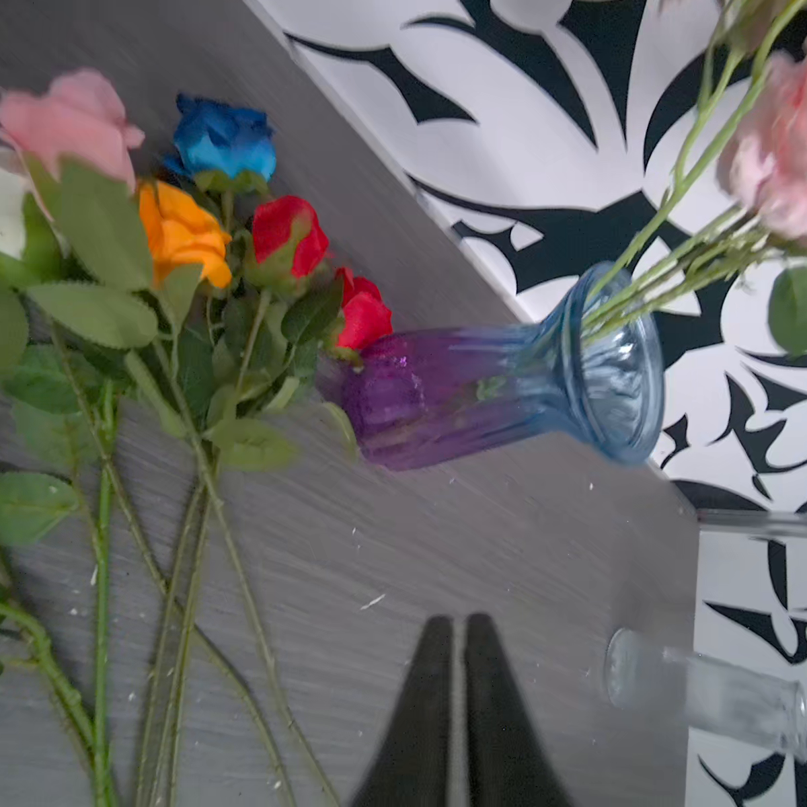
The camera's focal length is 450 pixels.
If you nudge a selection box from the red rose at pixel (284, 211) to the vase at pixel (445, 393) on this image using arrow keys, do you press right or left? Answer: right
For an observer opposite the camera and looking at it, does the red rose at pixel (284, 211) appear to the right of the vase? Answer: yes
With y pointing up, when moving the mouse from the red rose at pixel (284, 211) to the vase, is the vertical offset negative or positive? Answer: negative
